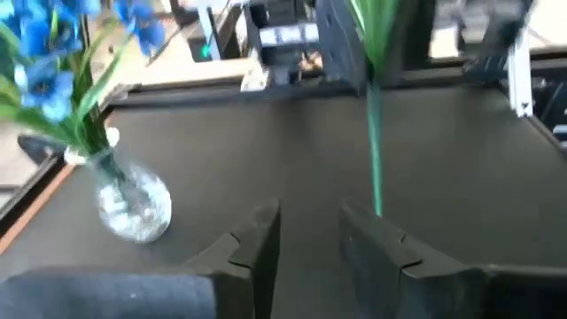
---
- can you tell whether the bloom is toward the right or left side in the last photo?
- Left.
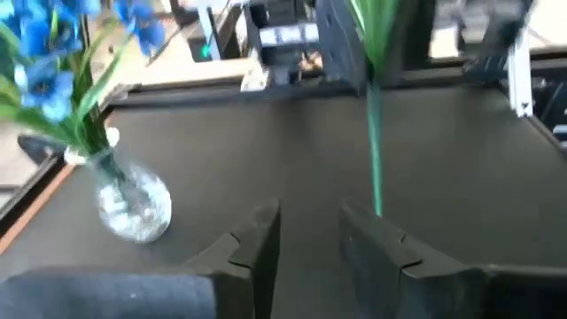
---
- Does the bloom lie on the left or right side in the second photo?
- Left.
